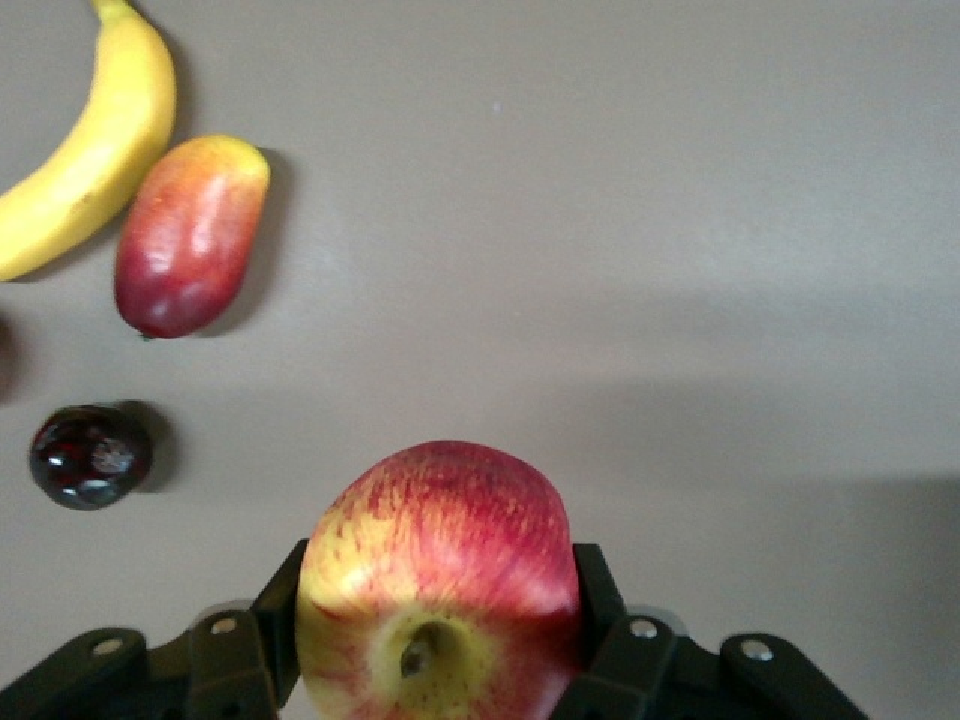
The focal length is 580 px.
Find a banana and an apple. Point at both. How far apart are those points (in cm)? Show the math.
Banana: pixel (92, 176), depth ≈ 31.6 cm
Apple: pixel (438, 596), depth ≈ 11.5 cm
Offset across the image ≈ 25.5 cm
Depth offset = 31.6 − 11.5 = 20.1 cm
Distance = √(offset across the image² + depth offset²) = √(25.5² + 20.1²) = 32.5 cm
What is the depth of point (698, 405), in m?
0.375
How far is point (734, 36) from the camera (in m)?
0.346
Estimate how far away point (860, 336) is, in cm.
37.1
